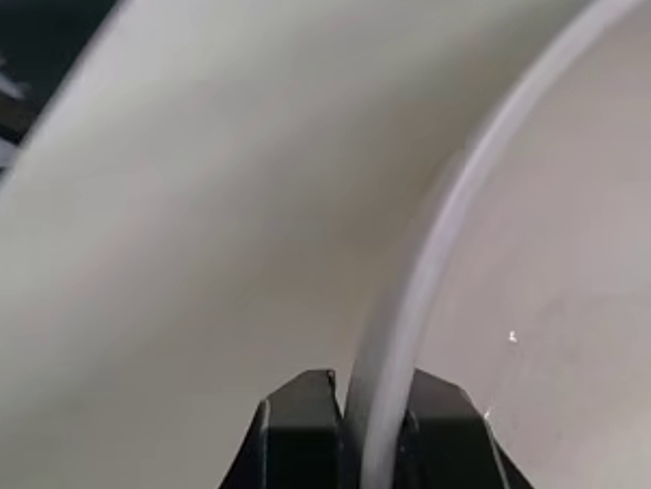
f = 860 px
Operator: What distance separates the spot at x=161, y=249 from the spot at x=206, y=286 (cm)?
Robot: Approximately 1.9 cm.
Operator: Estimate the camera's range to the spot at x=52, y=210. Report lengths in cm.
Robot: Approximately 26.9 cm.
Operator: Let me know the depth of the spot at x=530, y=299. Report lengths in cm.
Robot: Approximately 12.0 cm.
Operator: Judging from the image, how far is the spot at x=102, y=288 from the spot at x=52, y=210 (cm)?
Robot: Approximately 3.0 cm.
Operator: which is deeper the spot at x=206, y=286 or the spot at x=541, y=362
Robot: The spot at x=206, y=286.
